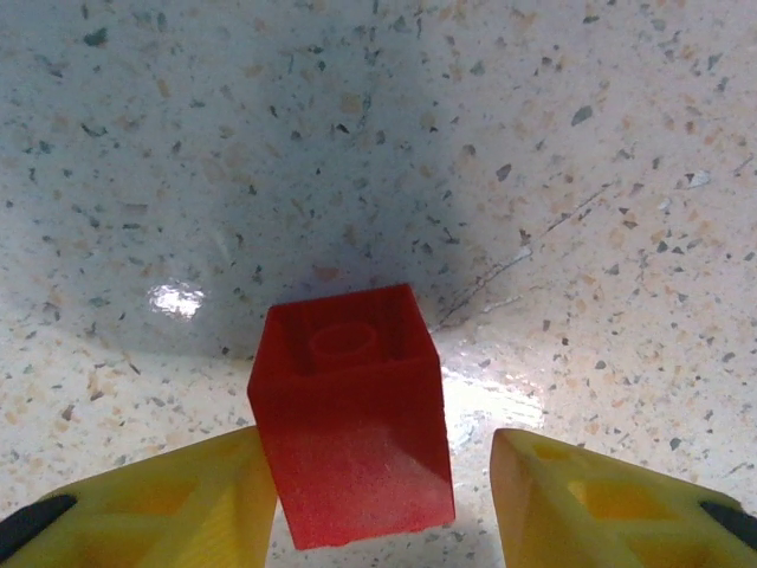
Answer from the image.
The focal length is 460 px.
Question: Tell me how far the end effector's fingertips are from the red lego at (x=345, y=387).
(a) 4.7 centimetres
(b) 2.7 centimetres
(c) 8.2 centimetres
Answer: b

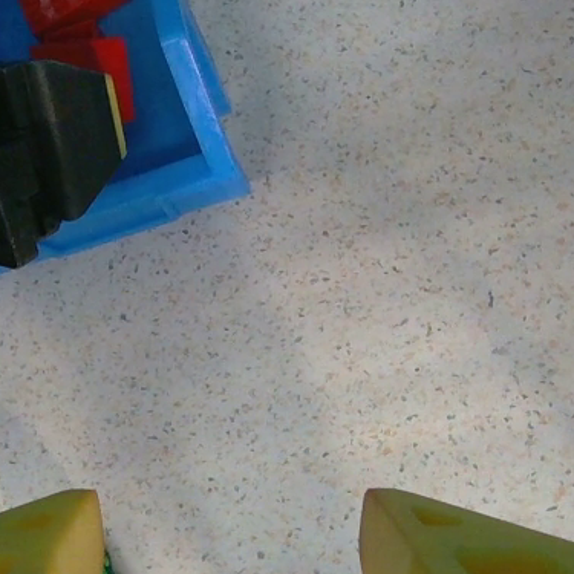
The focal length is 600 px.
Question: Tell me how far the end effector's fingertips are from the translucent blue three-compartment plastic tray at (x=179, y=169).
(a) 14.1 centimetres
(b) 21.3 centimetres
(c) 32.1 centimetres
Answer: b

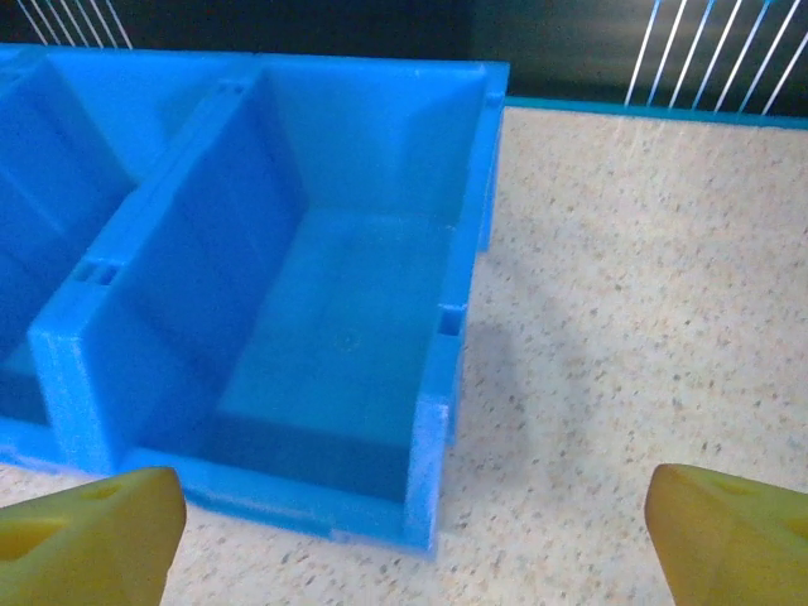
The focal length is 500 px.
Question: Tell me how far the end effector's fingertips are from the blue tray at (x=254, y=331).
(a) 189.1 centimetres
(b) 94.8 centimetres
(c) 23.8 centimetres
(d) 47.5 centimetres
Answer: c

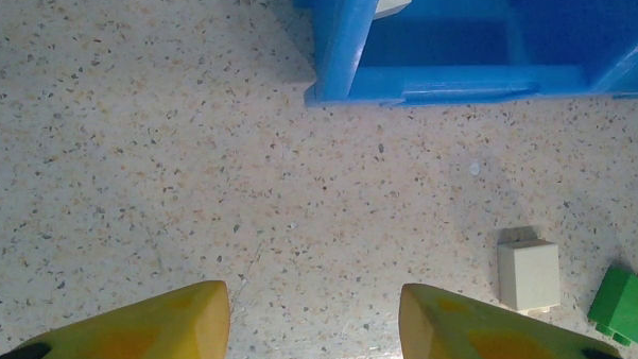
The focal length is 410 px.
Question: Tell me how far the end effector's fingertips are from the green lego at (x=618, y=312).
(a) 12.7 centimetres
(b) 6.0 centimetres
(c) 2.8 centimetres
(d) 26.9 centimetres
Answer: d

